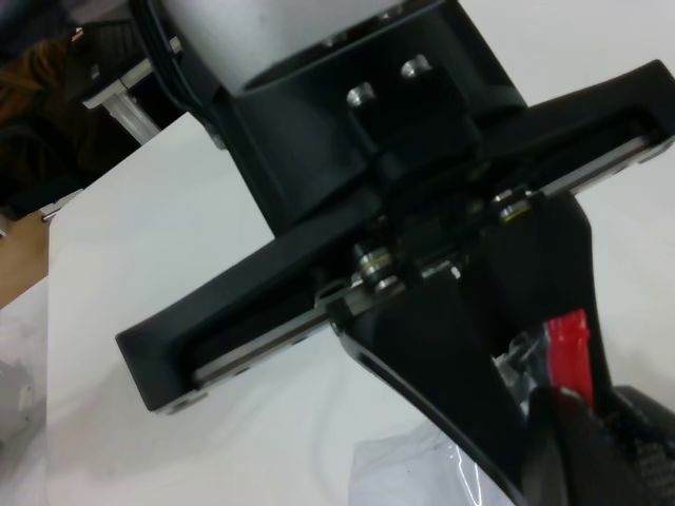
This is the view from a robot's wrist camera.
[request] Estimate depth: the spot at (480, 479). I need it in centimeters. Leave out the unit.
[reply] 27
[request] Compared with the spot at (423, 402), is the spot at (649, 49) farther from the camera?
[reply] Yes.
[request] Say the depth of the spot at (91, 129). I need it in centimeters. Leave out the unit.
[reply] 118
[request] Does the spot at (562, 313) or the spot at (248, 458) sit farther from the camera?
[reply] spot at (248, 458)
